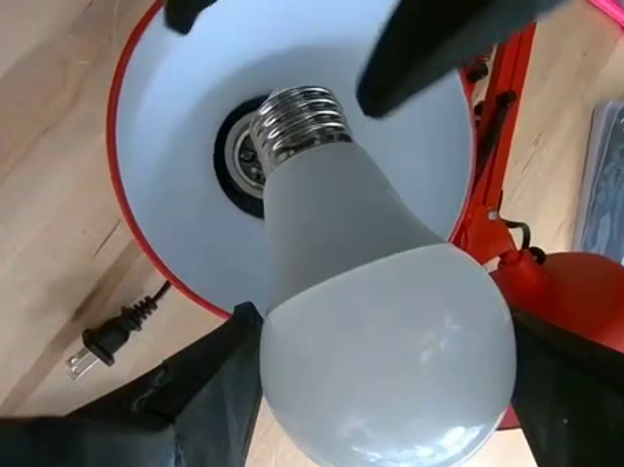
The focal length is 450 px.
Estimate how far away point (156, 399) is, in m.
0.062
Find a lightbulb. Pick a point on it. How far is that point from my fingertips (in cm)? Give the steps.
Where the fingertips would meet: pixel (384, 325), depth: about 10.9 cm
Lightbulb: pixel (386, 337), depth: about 8.2 cm
Ahead = object depth - fingertip depth = 8.2 - 10.9 = -2.7 cm
Right of the fingertips: about -0.2 cm
Down from the fingertips: about -0.2 cm
Total distance = sqrt(ahead^2 + right^2 + down^2) = sqrt((-2.7)^2 + (-0.2)^2 + (-0.2)^2) = 2.7 cm
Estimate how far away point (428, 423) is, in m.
0.081
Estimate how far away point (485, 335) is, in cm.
8.5
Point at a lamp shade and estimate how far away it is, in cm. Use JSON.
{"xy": [261, 47], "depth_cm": 16.7}
